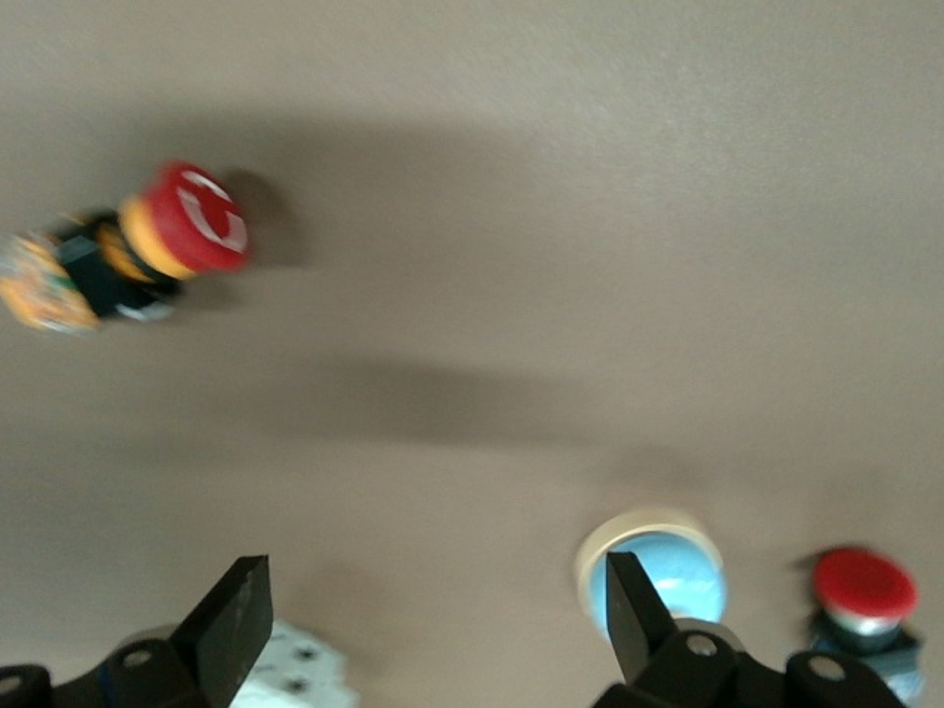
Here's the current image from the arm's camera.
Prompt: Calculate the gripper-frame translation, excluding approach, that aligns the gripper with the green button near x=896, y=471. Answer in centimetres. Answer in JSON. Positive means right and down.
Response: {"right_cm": null, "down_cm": null}

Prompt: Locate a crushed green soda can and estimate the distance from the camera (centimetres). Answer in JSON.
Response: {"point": null, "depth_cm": null}

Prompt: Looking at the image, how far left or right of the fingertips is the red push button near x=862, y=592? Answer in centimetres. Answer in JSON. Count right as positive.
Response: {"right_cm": 18.2}

